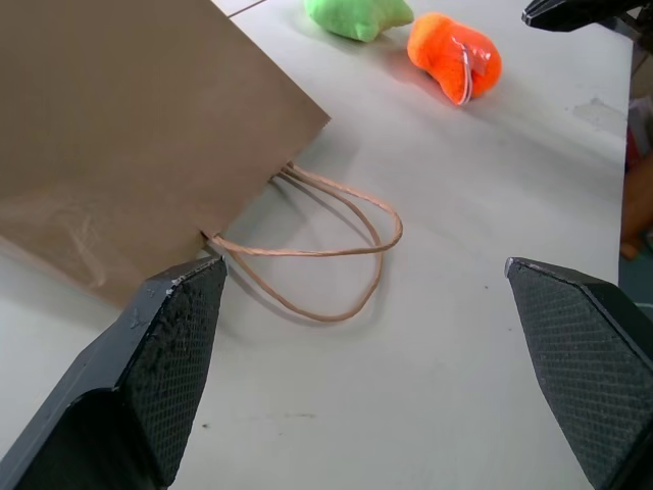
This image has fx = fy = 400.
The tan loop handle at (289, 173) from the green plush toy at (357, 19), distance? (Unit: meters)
about 0.201m
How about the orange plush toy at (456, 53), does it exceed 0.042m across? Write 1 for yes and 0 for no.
1
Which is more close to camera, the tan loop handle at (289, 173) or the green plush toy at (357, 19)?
the tan loop handle
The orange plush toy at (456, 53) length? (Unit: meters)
about 0.090m
